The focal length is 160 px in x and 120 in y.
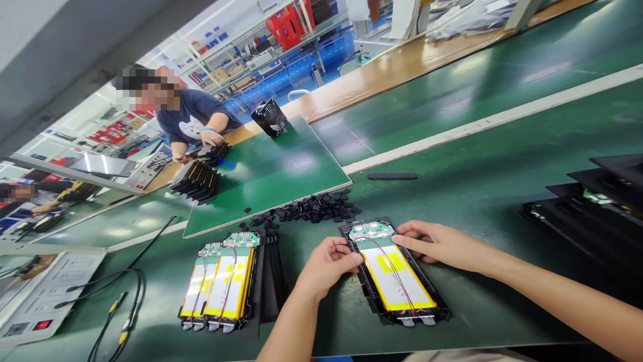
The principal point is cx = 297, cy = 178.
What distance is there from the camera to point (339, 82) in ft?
6.604

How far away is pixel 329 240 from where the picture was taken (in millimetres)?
311

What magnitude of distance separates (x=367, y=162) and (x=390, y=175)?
0.258 feet

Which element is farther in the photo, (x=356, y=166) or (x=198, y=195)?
(x=198, y=195)

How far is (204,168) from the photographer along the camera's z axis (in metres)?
0.672

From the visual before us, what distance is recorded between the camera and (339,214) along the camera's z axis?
37.7 cm

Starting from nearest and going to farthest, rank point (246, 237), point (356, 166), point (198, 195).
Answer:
point (246, 237) → point (356, 166) → point (198, 195)

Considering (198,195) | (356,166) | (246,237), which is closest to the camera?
(246,237)

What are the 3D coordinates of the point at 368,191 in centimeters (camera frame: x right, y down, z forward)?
(17.7, 4.2, 39.4)

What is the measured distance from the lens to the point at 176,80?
0.940m

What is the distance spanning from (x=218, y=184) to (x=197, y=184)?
0.324 feet

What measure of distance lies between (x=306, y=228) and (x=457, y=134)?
0.488 m

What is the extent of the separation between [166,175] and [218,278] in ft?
4.528

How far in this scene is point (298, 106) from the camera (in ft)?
10.573

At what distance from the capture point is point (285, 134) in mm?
775

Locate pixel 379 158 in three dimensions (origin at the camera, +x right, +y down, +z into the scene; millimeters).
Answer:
(228, -75, 439)

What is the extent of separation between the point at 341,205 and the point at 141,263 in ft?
2.625

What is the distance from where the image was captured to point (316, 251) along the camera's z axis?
28.4 centimetres

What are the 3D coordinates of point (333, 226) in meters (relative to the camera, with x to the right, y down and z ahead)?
(0.086, 0.150, 0.376)

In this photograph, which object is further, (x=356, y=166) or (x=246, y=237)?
(x=356, y=166)

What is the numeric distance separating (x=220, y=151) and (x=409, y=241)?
882 millimetres

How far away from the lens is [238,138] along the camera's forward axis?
3.315 ft
